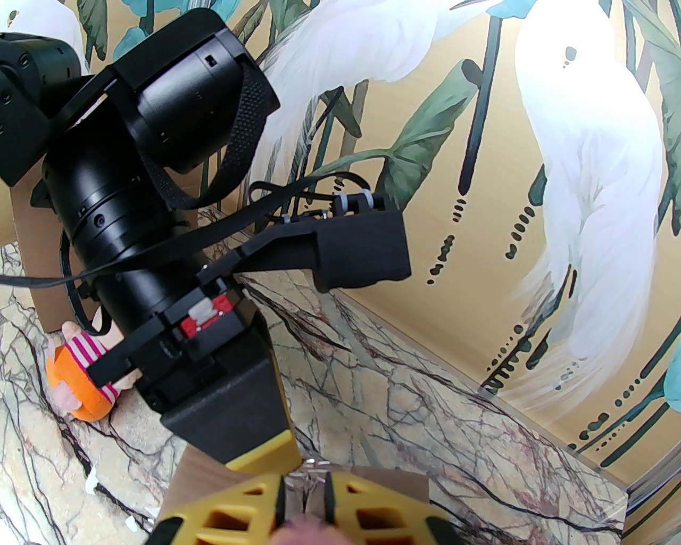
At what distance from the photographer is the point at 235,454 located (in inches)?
5.70

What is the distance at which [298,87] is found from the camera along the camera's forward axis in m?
0.515

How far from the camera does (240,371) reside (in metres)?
0.146

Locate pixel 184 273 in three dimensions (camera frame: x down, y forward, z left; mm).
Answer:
(-1, 145, 51)

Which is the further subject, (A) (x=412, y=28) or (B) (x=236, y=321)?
(A) (x=412, y=28)

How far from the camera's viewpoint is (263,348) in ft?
0.495

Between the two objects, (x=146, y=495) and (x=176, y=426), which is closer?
(x=176, y=426)

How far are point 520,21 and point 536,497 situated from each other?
1.925 ft

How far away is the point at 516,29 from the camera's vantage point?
0.282 metres

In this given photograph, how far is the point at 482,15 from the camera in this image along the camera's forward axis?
0.987 ft

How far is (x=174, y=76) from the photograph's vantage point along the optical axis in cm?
12.6

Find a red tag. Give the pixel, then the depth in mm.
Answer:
(205, 319), 122 mm

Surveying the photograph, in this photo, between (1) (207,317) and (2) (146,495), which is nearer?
(1) (207,317)

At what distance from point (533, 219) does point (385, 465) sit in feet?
1.093

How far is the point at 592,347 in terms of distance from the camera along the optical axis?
34.4 centimetres

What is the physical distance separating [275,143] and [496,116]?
0.369 m

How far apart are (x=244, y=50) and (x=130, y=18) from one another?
637 millimetres

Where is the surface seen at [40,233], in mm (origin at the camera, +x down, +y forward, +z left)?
(-45, 295, 283)
